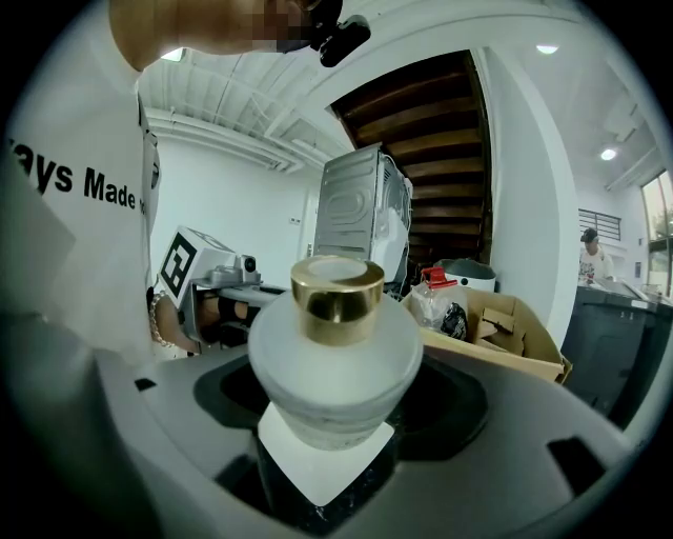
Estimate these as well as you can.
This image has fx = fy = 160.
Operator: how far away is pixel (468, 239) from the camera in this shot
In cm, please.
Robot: 172.3 cm
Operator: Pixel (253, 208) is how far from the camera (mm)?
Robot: 2044 mm
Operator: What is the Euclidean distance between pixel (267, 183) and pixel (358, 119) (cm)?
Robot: 154.6 cm
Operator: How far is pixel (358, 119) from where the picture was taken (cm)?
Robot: 123.6 cm
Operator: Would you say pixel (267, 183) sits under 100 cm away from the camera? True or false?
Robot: false
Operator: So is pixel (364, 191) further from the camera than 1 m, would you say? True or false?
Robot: false
